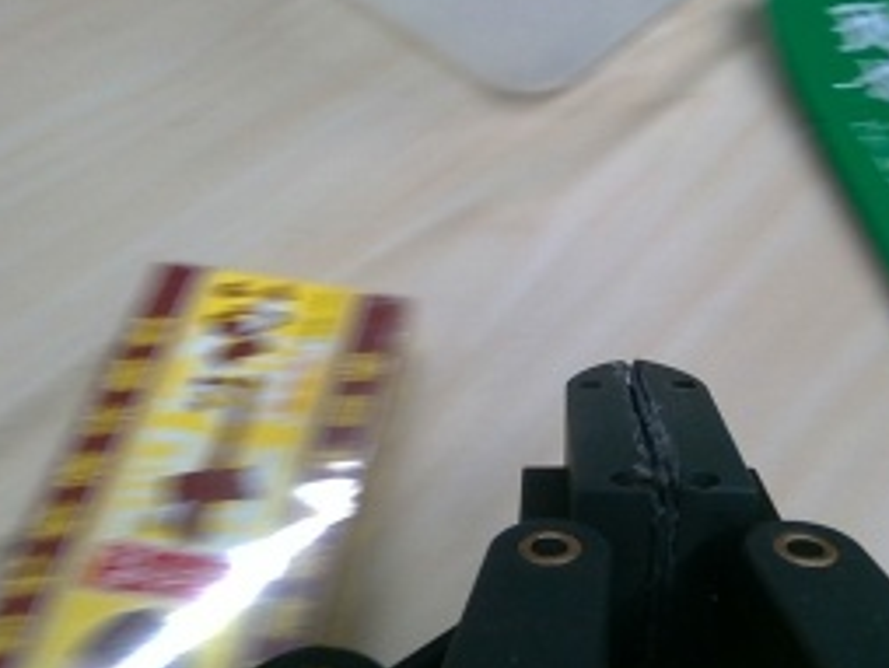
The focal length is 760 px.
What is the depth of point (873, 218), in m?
0.218
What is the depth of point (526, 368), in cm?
19.5
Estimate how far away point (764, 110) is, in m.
0.248
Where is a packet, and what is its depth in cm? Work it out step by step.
Pixel: (169, 578)
Opposite edges: (48, 497), (316, 626)
Size in the image = √((316 − 48)² + (626 − 497)²) = 297 px
Actual size ≈ 5.7 cm
Distance = focal length × actual size / size in the image = 760 × 5.7 / 297 = 14.6 cm
